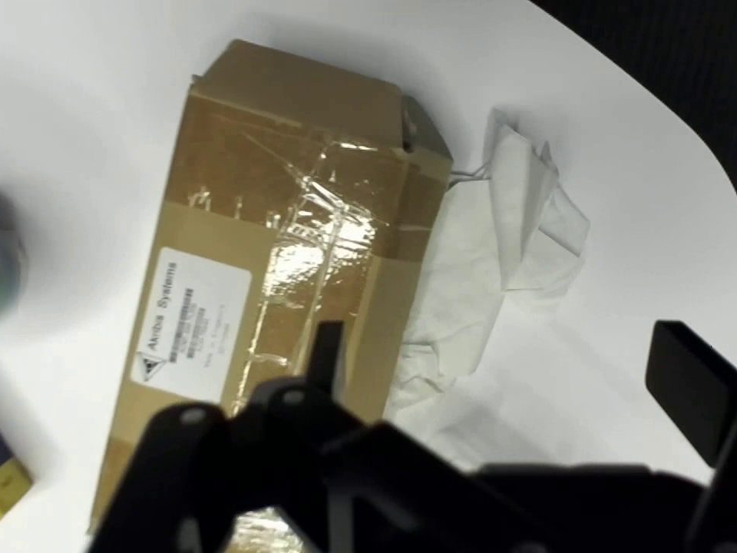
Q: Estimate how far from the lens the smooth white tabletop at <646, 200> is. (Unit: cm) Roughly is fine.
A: Around 37 cm.
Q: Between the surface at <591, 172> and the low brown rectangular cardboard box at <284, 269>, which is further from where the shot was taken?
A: Looks like the surface at <591, 172>.
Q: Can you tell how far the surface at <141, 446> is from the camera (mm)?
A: Close to 101 mm.
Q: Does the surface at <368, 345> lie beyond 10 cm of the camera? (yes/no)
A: yes
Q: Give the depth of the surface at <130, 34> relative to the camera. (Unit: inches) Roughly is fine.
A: Depth: 13 in.
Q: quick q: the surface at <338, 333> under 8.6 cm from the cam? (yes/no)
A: no
